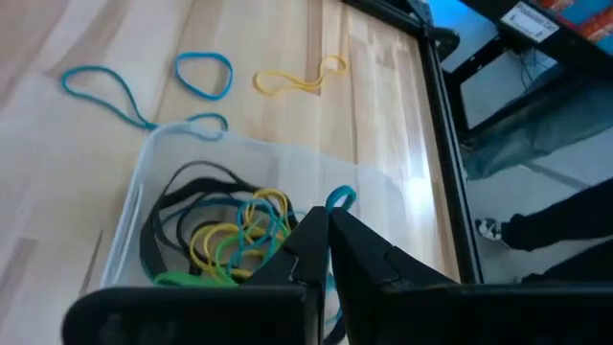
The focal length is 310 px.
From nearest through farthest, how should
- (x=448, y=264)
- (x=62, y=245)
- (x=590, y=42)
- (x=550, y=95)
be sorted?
(x=62, y=245), (x=448, y=264), (x=590, y=42), (x=550, y=95)

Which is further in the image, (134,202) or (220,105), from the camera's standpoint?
(220,105)

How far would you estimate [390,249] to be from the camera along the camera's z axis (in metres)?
0.074

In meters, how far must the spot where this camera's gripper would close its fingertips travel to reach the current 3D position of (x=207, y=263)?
0.143

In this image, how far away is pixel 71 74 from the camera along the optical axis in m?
0.261

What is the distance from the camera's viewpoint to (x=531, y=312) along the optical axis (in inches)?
1.37

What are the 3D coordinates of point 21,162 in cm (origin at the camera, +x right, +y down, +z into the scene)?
(-20.2, -0.7, 22.1)

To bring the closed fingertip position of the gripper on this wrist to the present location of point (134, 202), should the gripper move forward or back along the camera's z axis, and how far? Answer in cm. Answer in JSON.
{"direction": "forward", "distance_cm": 13.3}

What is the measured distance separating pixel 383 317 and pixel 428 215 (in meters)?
0.344

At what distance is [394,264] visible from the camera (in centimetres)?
6.7

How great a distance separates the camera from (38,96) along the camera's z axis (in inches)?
9.59

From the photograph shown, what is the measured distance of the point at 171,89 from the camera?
29.6 cm

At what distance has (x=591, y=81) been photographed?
118.5 centimetres

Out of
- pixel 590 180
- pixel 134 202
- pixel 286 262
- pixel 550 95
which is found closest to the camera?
pixel 286 262

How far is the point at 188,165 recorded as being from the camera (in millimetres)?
273

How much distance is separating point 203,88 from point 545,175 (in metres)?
2.584

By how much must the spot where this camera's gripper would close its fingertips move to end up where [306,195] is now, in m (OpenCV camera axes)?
(-0.007, 0.004, 0.204)

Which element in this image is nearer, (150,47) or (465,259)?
(150,47)

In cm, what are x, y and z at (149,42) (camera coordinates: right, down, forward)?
(-15.3, -12.9, 30.7)

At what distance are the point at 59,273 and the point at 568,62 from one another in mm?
1485

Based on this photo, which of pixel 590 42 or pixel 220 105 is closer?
pixel 220 105

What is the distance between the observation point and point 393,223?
34.7cm

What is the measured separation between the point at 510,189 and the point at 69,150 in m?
2.240

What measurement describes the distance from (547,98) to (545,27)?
457 mm

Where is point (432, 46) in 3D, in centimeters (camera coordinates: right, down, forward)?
(21.4, -20.9, 51.5)

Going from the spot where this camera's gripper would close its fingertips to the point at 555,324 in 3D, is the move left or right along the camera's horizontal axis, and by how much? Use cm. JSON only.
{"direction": "right", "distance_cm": 1.8}

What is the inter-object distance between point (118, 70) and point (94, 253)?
6.45 inches
